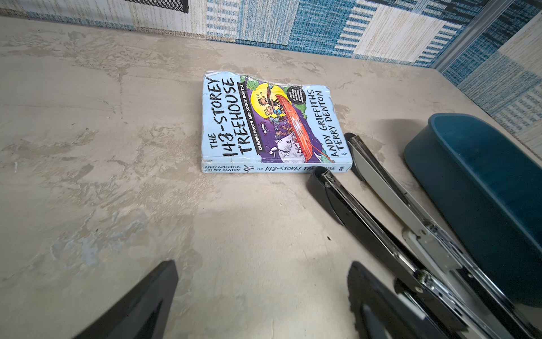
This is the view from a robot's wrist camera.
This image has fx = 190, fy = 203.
Depth reading at the surface at (176,158)? Measure in millimeters. Roughly is fine. Return JSON.
=> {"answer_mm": 222}
What is the direct line distance between the surface at (160,239) and the paperback book at (270,123)? Measure in millimeters. Roughly is fine. Return JSON.
=> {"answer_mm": 174}
Could you work out the distance between the surface at (176,158) and the surface at (260,312)? Measure in millimeters. Roughly is fine. Return JSON.
=> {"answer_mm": 169}
Where along the depth axis is the paperback book at (270,123), counting from the camera? Measure in millimeters. Roughly is fine. Return JSON.
=> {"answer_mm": 253}
Let me know the depth of the surface at (349,70). Measure in millimeters. Roughly is fine. Return JSON.
=> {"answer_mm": 457}
Estimate the distance from the camera to the surface at (160,239). Measure in millimeters. Roughly is fine. Return JSON.
=> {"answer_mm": 174}
